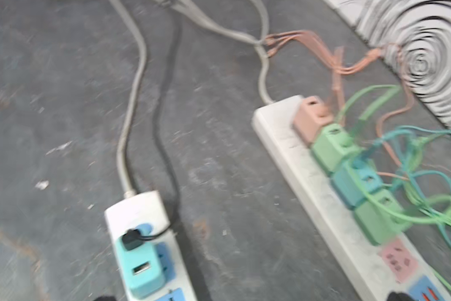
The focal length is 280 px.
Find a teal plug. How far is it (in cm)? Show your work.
Location: (137, 255)
Opposite edges: (120, 267), (158, 257)
Size in pixels = √((158 − 120)² + (267 − 257)²) = 39 px
Physical size ≈ 2.8 cm
Depth = focal length × physical size ÷ size in pixels = 280 × 2.8 ÷ 39 = 20.1 cm
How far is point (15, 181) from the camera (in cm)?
29.9
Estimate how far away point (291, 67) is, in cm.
48.5
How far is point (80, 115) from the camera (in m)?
0.356
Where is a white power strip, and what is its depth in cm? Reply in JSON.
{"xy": [359, 257], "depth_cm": 29.9}
